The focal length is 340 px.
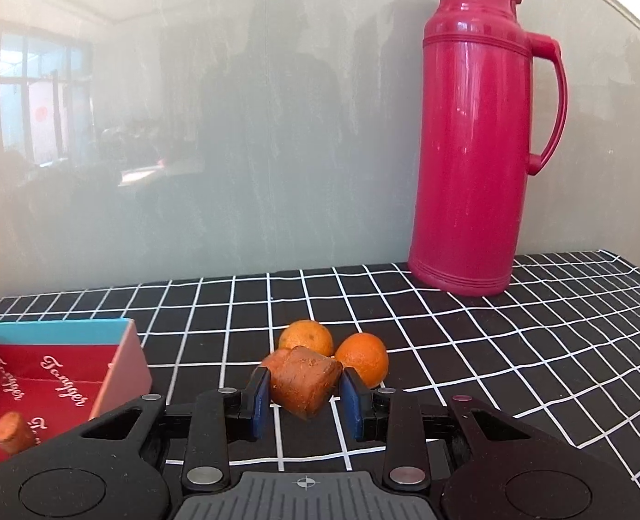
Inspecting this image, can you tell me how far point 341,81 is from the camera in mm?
366

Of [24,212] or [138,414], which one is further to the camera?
[24,212]

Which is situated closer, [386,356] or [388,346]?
[386,356]

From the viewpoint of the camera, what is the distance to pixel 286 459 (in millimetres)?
174

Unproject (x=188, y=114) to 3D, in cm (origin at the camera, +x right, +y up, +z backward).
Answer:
(-14.8, 17.0, -35.2)

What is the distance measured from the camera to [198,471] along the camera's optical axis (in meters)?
0.056

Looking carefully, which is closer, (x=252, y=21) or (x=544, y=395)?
(x=544, y=395)

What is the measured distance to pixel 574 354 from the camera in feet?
0.826

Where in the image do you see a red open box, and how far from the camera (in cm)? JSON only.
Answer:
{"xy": [30, 390], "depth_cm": 19.1}

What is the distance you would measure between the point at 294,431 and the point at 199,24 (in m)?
0.417

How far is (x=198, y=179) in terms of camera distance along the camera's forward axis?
1.256 ft

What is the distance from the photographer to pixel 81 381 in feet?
0.694

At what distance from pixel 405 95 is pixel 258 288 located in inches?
11.47

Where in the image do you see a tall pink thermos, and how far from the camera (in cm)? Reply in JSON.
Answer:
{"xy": [482, 136], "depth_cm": 30.2}

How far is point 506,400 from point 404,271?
0.215m

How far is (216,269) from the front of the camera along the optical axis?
42.6 cm

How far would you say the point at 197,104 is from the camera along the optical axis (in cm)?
35.0

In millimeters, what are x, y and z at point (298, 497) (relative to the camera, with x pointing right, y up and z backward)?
(-4, -42, -51)

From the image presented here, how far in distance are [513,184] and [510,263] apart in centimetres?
9.7
